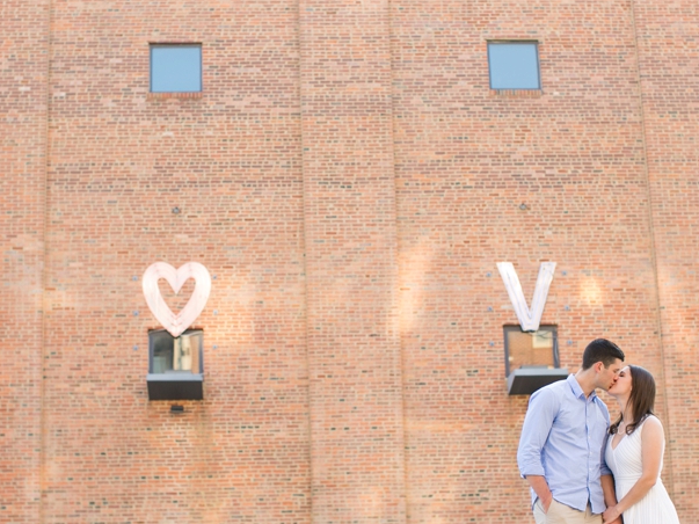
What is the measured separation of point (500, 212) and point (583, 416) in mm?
9618

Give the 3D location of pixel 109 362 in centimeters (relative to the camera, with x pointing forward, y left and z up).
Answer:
(1757, 346, -144)

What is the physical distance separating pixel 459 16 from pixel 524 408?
6079 mm

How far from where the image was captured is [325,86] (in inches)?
719

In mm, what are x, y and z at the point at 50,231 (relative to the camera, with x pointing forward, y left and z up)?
(17896, 4405, 453)

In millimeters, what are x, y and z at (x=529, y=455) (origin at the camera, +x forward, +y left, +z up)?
(8622, -1270, -1363)

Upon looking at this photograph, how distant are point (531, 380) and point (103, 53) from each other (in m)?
8.06

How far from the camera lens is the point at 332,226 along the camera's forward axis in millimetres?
17853

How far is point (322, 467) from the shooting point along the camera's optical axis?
17224 millimetres

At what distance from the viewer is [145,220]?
17919 millimetres

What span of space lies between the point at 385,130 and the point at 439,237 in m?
1.79

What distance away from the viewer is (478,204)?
1815 centimetres

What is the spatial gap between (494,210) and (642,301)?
2.58m

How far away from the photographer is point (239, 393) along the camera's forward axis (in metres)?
17.5

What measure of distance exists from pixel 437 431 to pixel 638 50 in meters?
6.66

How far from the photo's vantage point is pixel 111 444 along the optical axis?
56.9 feet

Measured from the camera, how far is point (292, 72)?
18433mm

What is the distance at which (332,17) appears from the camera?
1846 centimetres
